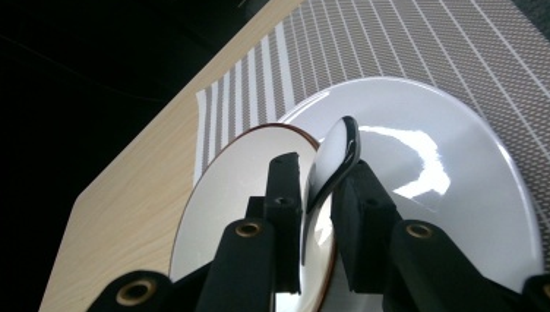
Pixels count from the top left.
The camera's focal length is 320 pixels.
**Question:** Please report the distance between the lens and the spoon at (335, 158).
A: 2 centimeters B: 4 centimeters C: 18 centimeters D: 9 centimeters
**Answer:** D

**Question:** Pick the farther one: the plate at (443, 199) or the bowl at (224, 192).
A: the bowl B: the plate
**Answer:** A

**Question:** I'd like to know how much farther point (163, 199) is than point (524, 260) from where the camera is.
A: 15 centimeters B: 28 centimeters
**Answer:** B

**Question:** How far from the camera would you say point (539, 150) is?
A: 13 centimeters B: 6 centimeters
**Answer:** A

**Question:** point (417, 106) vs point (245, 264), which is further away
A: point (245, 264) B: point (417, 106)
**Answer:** B

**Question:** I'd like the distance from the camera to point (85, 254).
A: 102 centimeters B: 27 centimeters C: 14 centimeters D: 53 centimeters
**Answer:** D

